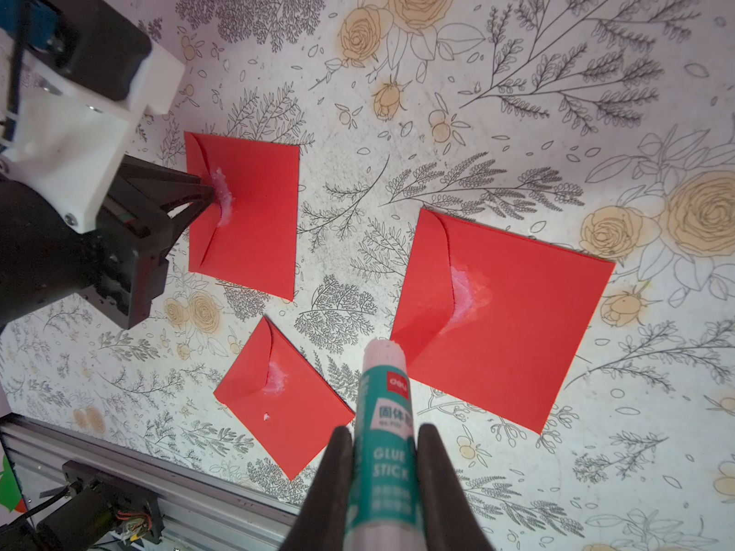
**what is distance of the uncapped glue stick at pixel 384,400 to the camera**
8.3 cm.

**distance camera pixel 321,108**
20.4 cm.

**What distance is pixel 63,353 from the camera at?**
41.9 cm.

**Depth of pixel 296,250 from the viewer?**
23.8 cm.

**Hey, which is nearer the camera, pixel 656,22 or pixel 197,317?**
Pixel 656,22.

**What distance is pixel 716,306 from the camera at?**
14.3 cm.

